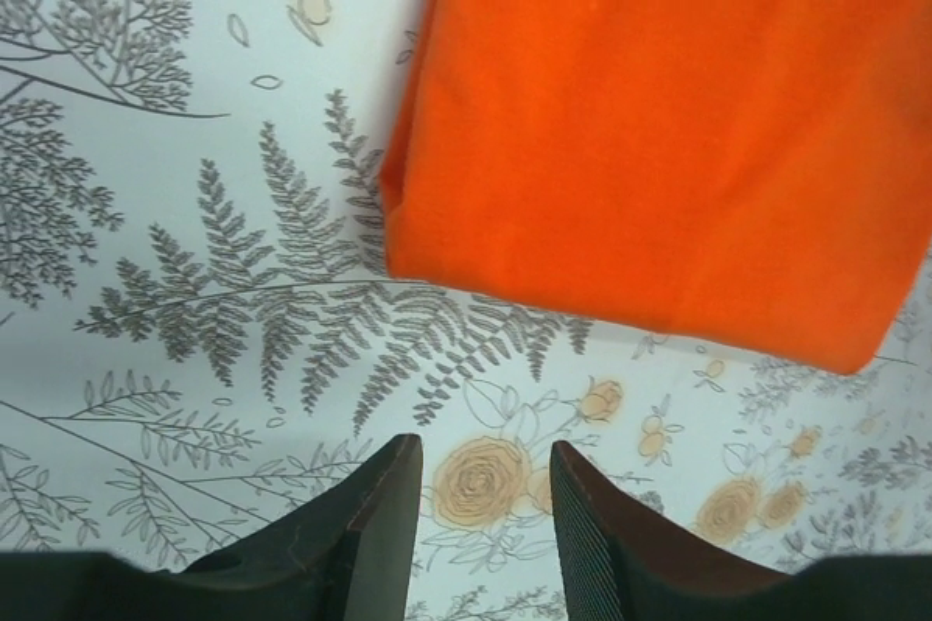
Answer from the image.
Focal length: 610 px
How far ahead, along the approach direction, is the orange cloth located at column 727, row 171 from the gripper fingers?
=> 9.2 centimeters
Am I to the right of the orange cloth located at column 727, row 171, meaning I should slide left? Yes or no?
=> no
